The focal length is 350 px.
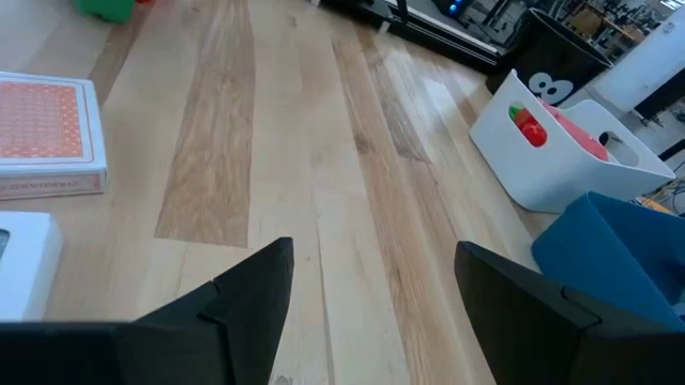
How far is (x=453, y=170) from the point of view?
1.127 ft

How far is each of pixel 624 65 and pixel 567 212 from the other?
5729 millimetres

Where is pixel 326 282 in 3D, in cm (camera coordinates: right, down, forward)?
(-0.9, 5.0, 19.8)

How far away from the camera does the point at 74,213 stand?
0.162 m

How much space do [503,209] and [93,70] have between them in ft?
1.152

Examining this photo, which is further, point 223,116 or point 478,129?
point 478,129

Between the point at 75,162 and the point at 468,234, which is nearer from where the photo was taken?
the point at 75,162

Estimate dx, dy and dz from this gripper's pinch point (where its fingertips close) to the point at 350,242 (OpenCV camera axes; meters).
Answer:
(-0.006, 0.012, 0.116)

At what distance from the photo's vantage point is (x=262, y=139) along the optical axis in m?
0.251

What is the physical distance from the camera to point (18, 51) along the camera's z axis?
0.206 m

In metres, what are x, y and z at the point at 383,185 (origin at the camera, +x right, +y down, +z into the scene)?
(0.032, -0.007, 0.279)

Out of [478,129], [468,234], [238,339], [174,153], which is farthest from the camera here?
[478,129]

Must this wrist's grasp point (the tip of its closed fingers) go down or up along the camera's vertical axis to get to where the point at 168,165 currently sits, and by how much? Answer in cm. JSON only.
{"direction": "up", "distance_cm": 3.5}

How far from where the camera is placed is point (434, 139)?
368 mm

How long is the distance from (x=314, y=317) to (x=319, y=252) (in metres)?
0.040

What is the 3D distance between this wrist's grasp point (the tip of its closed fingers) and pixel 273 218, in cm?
11.4

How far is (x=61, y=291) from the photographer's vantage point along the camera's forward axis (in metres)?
0.140

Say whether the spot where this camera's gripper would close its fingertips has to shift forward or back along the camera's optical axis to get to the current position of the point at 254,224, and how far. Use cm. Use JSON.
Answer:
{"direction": "forward", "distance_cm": 9.3}

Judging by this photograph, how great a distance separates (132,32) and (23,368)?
29.6 centimetres

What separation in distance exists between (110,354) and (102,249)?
14.9 cm

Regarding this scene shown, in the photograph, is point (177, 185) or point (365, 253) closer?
point (177, 185)

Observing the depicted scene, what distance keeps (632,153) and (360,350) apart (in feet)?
1.448

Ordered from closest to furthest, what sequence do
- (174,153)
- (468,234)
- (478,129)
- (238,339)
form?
(238,339)
(174,153)
(468,234)
(478,129)

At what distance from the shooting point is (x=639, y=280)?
0.230 m

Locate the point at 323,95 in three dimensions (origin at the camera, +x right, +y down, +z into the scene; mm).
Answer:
(-18, -92, 326)

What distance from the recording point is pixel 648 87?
4.439 m

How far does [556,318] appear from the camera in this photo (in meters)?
0.063
